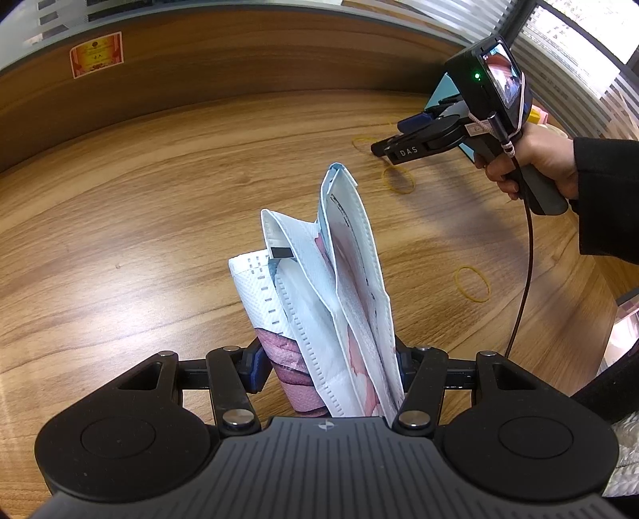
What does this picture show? A black gripper holds a bundle of folded face masks and pinkish cloth over a wooden surface, while a hand at the right holds another black gripper device with a small screen.
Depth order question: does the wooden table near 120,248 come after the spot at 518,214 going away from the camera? no
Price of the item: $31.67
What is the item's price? The item's price is $31.67.
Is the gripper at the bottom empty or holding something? Holding something
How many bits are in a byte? Eight bits
